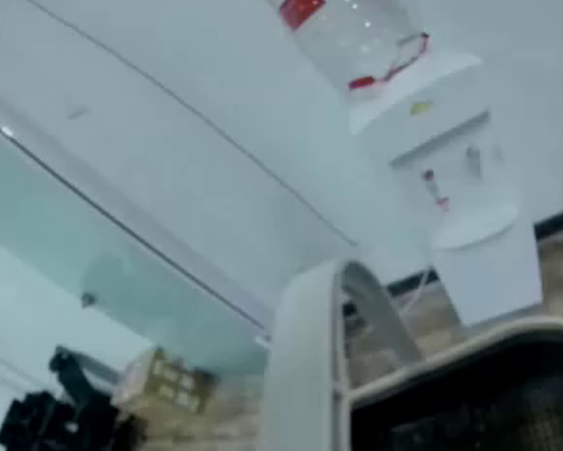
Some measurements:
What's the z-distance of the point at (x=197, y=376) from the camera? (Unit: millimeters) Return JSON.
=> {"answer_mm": 1792}
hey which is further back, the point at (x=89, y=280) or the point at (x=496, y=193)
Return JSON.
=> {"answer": "point at (x=89, y=280)"}
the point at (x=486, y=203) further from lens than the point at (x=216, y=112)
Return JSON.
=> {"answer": false}
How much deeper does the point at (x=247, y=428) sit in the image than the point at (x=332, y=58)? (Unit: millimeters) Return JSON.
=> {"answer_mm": 498}
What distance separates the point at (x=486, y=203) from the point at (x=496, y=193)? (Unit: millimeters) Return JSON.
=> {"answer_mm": 33}
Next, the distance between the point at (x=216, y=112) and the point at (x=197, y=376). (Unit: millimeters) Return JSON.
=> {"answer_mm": 1679}
